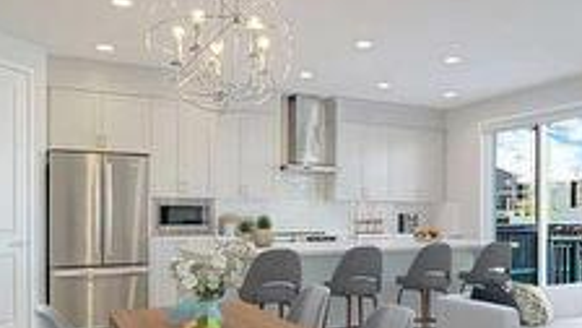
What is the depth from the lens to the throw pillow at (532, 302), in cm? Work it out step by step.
Edges: (530, 284), (530, 327)
Physical size parallel to the image plane ≈ 29.5 cm
Size in the image = 327 − 284 = 43 px
Focal length ≈ 540 px
Distance = focal length × physical size / size in the image = 540 × 29.5 / 43 = 370.5 cm
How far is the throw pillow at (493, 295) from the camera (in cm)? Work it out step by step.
Edges: (471, 287), (516, 296)
Physical size parallel to the image plane ≈ 30.5 cm
Size in the image = √((516 − 471)² + (296 − 287)²) = 46 px
Distance = focal length × physical size / size in the image = 540 × 30.5 / 46 = 358.0 cm
